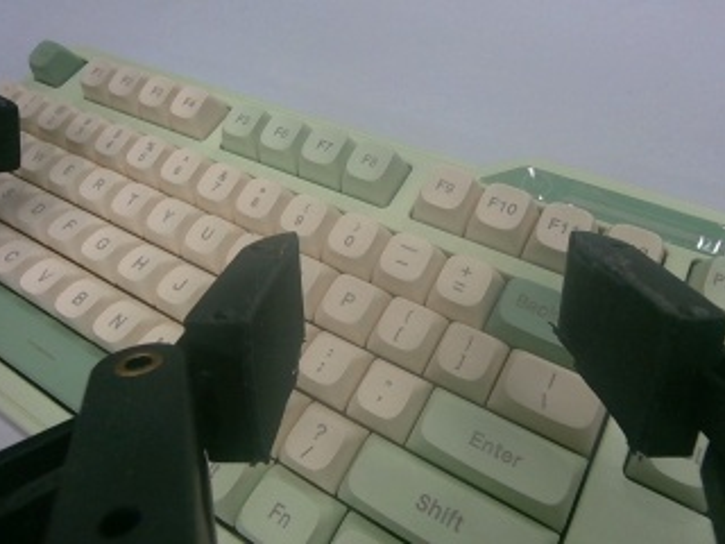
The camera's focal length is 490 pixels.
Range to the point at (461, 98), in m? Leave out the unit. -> 0.234
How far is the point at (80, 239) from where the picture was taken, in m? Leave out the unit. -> 0.178
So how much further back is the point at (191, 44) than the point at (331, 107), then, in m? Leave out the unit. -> 0.053
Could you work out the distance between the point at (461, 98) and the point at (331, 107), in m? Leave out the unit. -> 0.064
